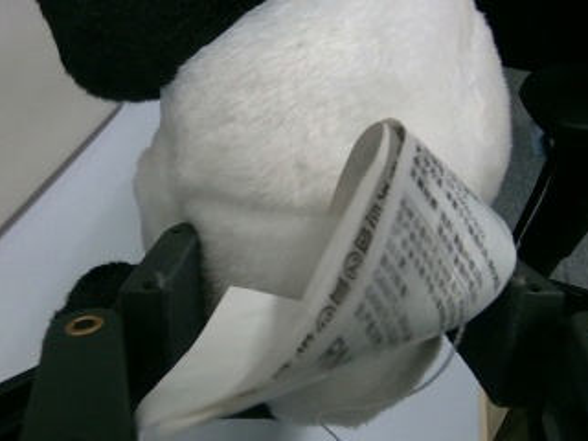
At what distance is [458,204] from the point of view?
71 mm

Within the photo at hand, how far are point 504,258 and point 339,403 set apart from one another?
48 mm

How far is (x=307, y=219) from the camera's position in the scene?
0.284 ft

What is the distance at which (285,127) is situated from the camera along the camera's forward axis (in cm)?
8.7

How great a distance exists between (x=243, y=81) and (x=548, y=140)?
1618 millimetres

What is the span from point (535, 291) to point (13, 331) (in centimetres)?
25.8

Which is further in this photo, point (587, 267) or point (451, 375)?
point (587, 267)

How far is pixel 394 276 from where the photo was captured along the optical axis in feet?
0.222

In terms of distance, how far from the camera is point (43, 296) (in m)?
0.236

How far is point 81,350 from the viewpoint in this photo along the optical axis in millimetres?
60

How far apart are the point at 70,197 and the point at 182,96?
0.752 ft

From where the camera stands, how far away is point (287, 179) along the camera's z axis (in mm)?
87

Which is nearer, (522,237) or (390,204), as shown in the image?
(390,204)

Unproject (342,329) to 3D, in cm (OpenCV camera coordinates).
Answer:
(0.8, 1.9, 6.8)

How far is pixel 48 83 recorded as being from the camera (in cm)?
24.7

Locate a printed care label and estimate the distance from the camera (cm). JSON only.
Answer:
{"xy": [408, 267], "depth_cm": 6.8}

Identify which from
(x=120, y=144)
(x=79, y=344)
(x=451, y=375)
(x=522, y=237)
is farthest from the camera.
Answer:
(x=522, y=237)

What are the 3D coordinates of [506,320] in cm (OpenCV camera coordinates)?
(4.1, 1.9, 7.8)
